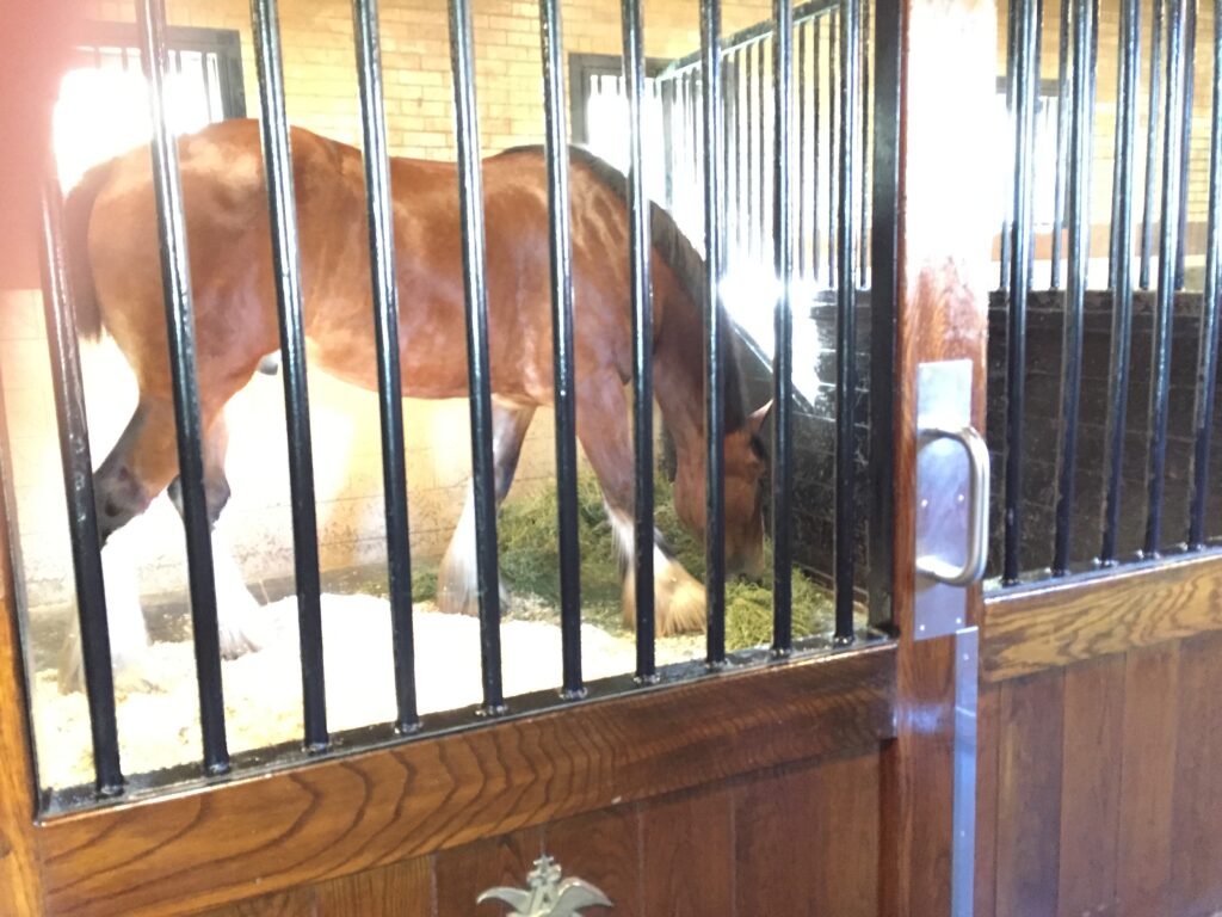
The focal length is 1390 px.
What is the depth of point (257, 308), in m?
3.795
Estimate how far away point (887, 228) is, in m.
2.472
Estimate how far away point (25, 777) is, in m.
2.095
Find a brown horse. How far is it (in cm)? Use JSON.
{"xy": [423, 321], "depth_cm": 427.3}
